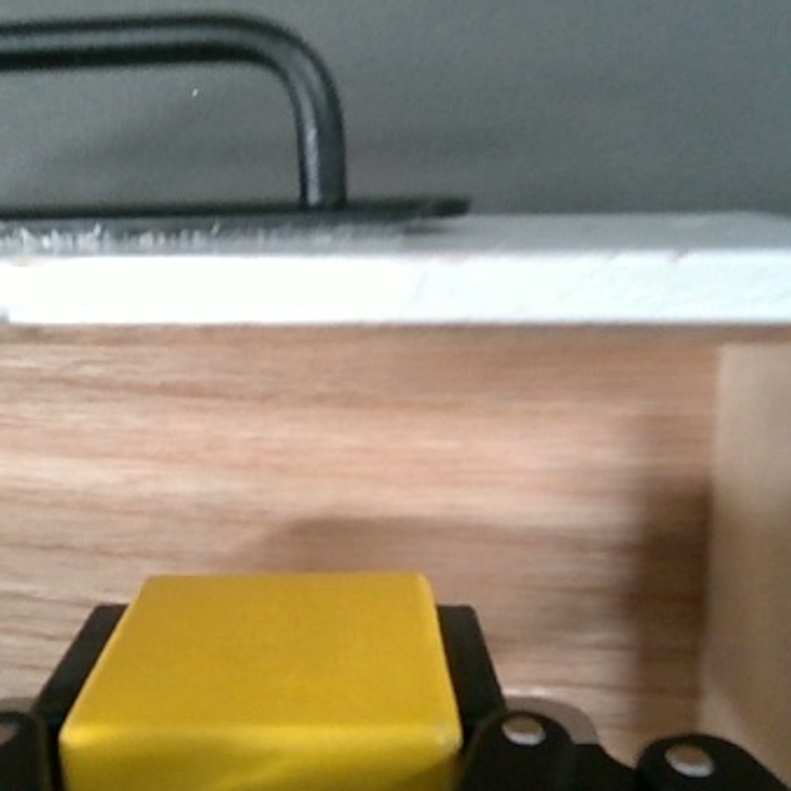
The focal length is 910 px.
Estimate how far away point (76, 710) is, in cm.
11.3
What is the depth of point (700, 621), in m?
0.185
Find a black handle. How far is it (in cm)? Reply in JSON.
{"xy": [164, 38], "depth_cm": 14.4}
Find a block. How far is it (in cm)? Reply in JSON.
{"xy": [258, 750], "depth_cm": 10.7}
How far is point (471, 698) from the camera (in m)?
0.126
